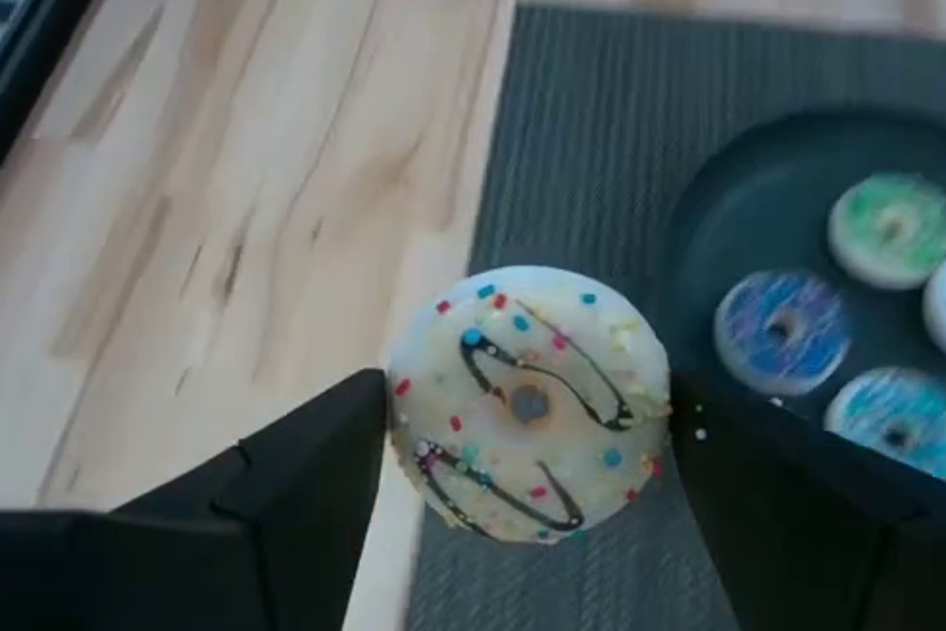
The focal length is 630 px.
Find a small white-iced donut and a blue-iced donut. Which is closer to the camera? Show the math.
Small white-iced donut: pixel (529, 362), depth ≈ 10.2 cm
Blue-iced donut: pixel (781, 320), depth ≈ 25.2 cm
Depths: 10.2 < 25.2
Closer to the camera: small white-iced donut
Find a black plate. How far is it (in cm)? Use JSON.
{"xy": [764, 191], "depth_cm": 28.6}
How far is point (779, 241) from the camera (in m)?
0.279
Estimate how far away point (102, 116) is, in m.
0.341
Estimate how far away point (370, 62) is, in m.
0.346
